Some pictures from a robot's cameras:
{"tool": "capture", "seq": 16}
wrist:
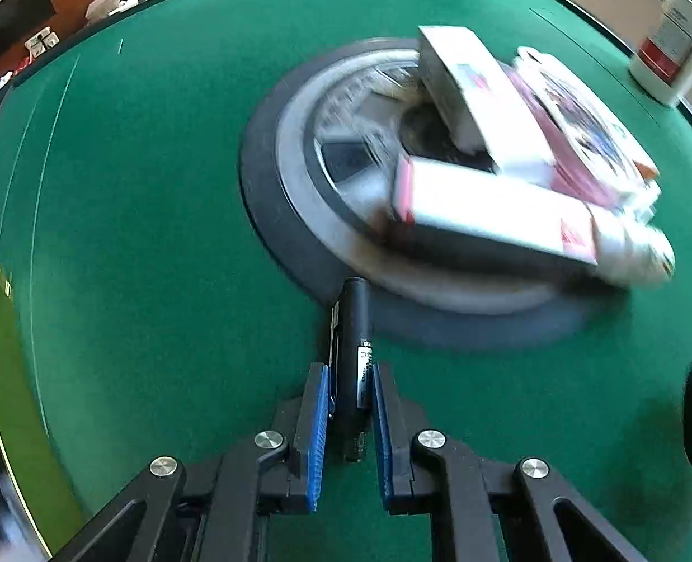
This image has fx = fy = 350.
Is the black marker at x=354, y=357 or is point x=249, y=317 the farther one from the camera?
That would be point x=249, y=317.
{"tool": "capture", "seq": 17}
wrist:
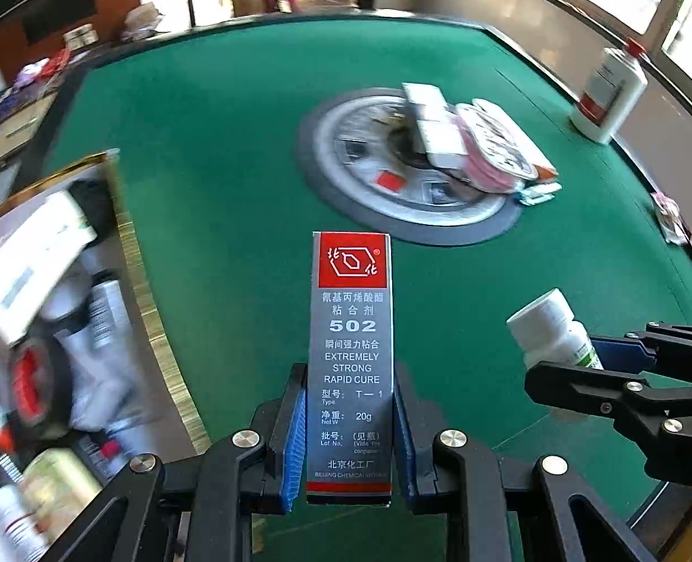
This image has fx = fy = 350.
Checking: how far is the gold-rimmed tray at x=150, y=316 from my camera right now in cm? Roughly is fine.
Around 17 centimetres.
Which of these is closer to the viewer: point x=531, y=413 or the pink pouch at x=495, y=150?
Point x=531, y=413 is closer to the camera.
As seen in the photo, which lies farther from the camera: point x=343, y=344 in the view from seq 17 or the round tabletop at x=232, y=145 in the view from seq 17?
The round tabletop at x=232, y=145 in the view from seq 17 is further.
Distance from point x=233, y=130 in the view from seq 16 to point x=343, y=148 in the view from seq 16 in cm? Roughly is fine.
Best guess: 7 centimetres.
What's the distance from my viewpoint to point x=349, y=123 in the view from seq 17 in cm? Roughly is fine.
That's 32 centimetres.
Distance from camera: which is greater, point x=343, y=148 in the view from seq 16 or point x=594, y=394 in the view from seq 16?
Point x=343, y=148 in the view from seq 16, I'd say.
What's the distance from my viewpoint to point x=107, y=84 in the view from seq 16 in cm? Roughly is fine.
Point x=107, y=84 in the view from seq 16 sits about 21 centimetres away.
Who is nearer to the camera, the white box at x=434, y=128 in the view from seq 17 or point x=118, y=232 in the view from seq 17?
Point x=118, y=232 in the view from seq 17 is nearer the lens.
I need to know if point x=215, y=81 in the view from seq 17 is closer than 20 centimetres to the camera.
Nope
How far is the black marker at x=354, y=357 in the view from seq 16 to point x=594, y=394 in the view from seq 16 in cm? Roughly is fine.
The distance is about 12 centimetres.
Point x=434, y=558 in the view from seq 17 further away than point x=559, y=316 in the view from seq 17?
Yep
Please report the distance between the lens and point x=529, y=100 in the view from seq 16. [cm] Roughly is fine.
Roughly 15 centimetres.
